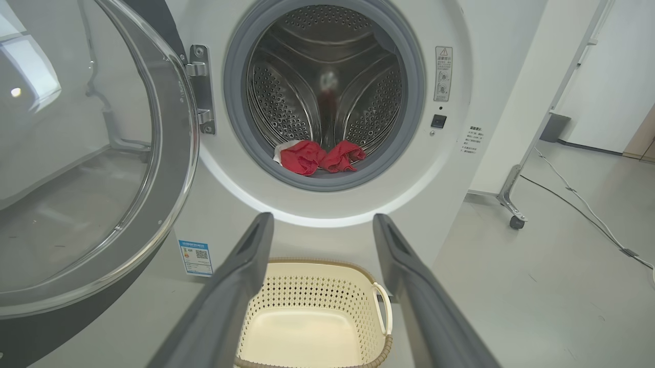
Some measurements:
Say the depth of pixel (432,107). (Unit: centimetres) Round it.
approximately 41 cm
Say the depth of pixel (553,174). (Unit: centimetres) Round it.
approximately 179 cm
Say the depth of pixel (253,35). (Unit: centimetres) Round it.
approximately 37 cm
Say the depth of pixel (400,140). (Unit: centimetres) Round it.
approximately 44 cm
